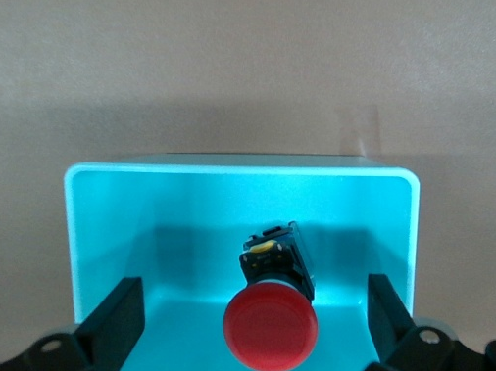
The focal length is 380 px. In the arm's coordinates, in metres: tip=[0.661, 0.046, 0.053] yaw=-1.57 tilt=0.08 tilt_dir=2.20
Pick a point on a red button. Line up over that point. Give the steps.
Red button: at (270, 329)
Where the gripper would land: (257, 284)
Offset right in the picture: about 0.006 m
Offset up in the picture: about -0.008 m
Picture right, in the arm's axes = (cos(yaw), sin(yaw)) = (cos(-1.57), sin(-1.57)) = (0.001, -1.000)
Picture up, in the arm's axes = (-sin(yaw), cos(yaw)) = (1.000, 0.001)
Move = offset right * picture right + offset up * picture up = 0.006 * (0.001, -1.000) + (-0.008) * (1.000, 0.001) = (-0.008, -0.006) m
Target = tip + move = (0.661, 0.046) + (-0.008, -0.006) = (0.653, 0.040) m
Length of the move = sqrt((-0.008)^2 + (-0.006)^2) = 0.010 m
Lined up already (within 0.02 m)? 0.010 < 0.02, so yes
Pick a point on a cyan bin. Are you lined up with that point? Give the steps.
Cyan bin: at (92, 224)
Where the gripper would land: (257, 284)
Offset right in the picture: about -0.073 m
Offset up in the picture: about 0.027 m
Picture right, in the arm's axes = (cos(yaw), sin(yaw)) = (cos(-1.57), sin(-1.57)) = (0.001, -1.000)
Picture up, in the arm's axes = (-sin(yaw), cos(yaw)) = (1.000, 0.001)
Move = offset right * picture right + offset up * picture up = -0.073 * (0.001, -1.000) + 0.027 * (1.000, 0.001) = (0.027, 0.073) m
Target = tip + move = (0.661, 0.046) + (0.027, 0.073) = (0.688, 0.119) m
Length of the move = sqrt(0.027^2 + 0.073^2) = 0.078 m
Lined up (within 0.02 m)? 0.078 >= 0.02, so no
